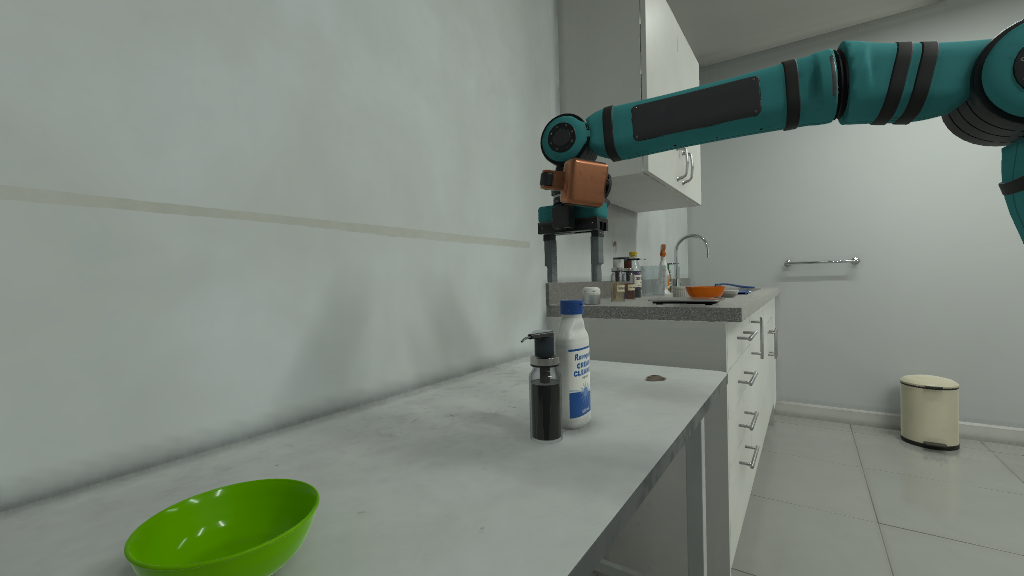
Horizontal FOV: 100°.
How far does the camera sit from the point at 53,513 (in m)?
0.495

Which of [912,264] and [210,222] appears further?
[912,264]

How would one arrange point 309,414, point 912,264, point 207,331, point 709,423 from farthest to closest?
point 912,264
point 709,423
point 309,414
point 207,331

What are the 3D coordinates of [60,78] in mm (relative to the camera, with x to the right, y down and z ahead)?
(-567, -263, 548)

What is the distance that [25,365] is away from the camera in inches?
20.49

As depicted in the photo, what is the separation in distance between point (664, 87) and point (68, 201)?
1723mm

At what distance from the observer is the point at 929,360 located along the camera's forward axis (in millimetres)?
2669

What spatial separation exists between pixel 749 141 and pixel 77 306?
364.1 centimetres

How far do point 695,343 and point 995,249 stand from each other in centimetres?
257.2

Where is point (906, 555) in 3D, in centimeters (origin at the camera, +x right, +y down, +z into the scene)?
(139.0, 94.3, 153.9)

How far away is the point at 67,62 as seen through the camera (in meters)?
0.553

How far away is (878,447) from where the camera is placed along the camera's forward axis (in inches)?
98.04

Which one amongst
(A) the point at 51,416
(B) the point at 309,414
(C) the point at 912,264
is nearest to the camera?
(A) the point at 51,416

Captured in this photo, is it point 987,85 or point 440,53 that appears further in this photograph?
point 440,53

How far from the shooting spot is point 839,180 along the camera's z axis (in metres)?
2.891

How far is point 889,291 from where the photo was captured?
2.765 metres

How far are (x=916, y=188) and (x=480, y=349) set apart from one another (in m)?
3.050

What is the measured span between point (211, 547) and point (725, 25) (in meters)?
3.477

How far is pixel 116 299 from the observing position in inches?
23.22

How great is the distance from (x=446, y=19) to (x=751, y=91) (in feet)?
2.813

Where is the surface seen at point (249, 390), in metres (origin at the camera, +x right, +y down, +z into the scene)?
(-0.438, 0.171, 0.729)

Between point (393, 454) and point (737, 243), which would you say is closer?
point (393, 454)

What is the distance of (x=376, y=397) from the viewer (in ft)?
3.093
